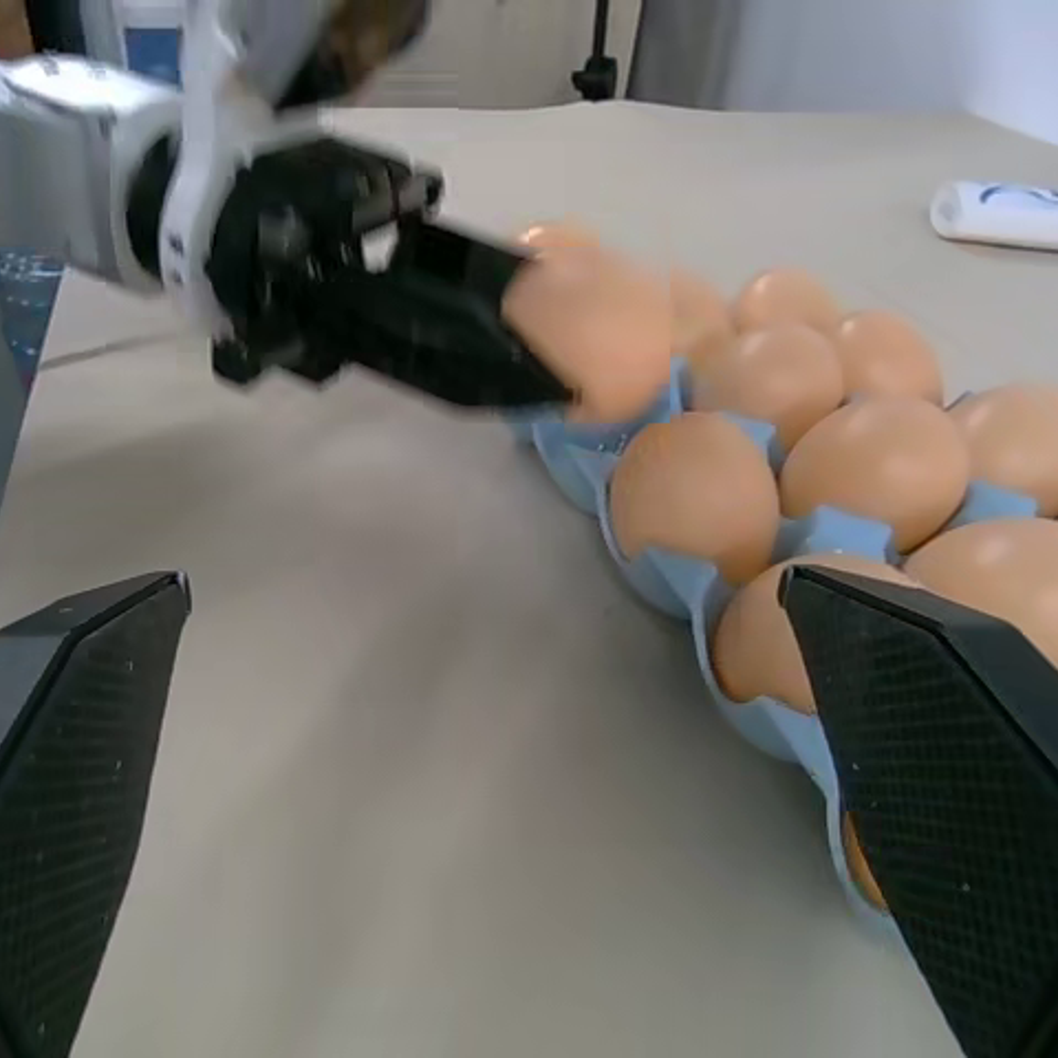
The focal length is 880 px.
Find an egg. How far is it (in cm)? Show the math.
Location: (691, 483)
Edge pixels: (615, 471), (776, 511)
Apparent size = √((776 − 615)² + (511 − 471)²) = 166 px
Real size ≈ 4.0 cm
Distance from the camera = focal length × real size ÷ apparent size = 880 × 4.0 ÷ 166 = 21.2 cm
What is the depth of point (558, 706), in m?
0.207
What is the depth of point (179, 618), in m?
0.099
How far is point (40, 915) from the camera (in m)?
0.065
